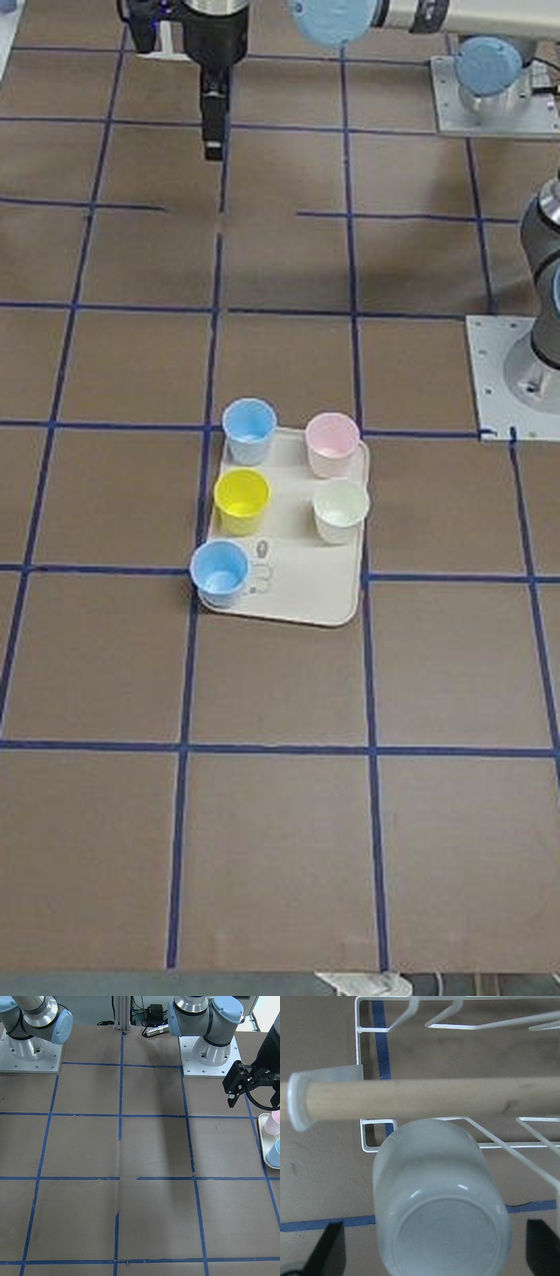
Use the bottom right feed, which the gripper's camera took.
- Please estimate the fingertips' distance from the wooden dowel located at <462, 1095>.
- Close to 8.9cm.
